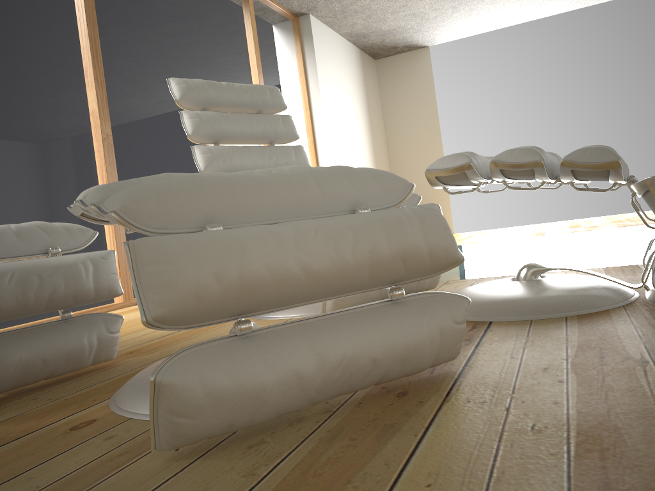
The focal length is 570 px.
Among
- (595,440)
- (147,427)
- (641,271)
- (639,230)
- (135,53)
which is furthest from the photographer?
(639,230)

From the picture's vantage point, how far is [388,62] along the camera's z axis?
24.8 ft

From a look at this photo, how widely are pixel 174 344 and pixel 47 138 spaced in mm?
1632

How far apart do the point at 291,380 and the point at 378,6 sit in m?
5.56

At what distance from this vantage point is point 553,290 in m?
1.44

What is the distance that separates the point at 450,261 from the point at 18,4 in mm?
2681

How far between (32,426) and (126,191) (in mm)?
493

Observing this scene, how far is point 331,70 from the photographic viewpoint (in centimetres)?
605

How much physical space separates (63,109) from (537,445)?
288 centimetres

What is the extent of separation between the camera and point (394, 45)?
7.09 meters

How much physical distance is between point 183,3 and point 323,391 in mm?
3766

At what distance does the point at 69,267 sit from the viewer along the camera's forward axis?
133 cm

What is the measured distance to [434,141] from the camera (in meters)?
7.37

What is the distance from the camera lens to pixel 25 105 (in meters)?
2.69

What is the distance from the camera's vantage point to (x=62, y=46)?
294 cm

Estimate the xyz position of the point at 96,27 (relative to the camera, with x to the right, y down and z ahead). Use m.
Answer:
(-1.28, -1.12, 3.15)

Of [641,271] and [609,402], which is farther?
[641,271]

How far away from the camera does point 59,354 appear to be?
1312 millimetres

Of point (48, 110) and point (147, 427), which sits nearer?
point (147, 427)

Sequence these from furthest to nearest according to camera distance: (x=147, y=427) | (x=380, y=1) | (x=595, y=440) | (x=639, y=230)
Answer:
(x=380, y=1), (x=639, y=230), (x=147, y=427), (x=595, y=440)

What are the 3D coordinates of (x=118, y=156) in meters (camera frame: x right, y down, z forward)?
(-1.18, -0.40, 3.21)

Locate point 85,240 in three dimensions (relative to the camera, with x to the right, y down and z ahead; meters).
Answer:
(-0.63, 0.03, 1.48)

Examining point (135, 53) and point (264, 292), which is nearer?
point (264, 292)
